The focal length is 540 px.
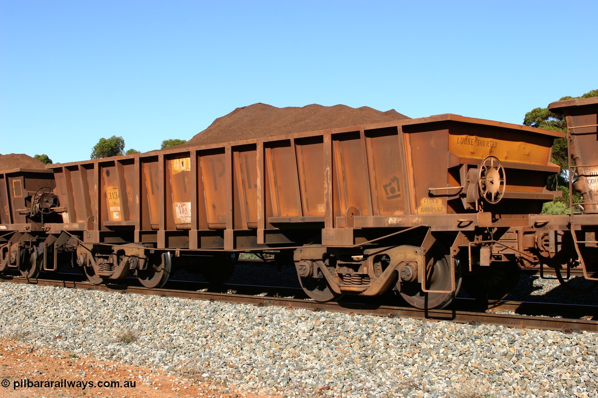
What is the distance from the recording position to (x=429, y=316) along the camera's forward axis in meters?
8.20

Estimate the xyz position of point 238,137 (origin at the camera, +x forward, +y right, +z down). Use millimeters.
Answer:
(60438, -6714, -6792)

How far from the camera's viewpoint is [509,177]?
874cm

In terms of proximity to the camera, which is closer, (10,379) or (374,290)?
(10,379)

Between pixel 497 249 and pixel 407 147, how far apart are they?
2035 mm

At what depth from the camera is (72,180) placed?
1389 cm

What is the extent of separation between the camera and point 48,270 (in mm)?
13578

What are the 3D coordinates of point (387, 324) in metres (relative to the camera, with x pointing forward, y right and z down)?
(7.86, 1.27, 1.81)

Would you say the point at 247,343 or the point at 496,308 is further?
the point at 496,308

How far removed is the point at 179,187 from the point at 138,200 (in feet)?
3.61

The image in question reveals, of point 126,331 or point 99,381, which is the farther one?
point 126,331

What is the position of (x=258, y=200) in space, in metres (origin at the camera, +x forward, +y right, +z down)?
(9.99, -0.74, 0.03)

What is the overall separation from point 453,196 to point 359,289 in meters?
2.17

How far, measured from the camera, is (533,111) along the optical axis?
3878 cm

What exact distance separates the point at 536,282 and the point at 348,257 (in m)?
5.02

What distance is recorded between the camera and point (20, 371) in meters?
7.22

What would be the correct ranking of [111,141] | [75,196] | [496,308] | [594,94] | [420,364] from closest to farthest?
[420,364] → [496,308] → [75,196] → [594,94] → [111,141]

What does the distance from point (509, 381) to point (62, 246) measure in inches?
467

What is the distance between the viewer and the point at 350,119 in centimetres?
5216

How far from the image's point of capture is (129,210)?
12656mm

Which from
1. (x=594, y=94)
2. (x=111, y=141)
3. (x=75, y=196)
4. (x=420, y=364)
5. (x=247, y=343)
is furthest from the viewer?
(x=111, y=141)

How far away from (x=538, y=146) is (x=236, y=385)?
21.1 ft

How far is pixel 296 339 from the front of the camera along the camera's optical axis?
766cm
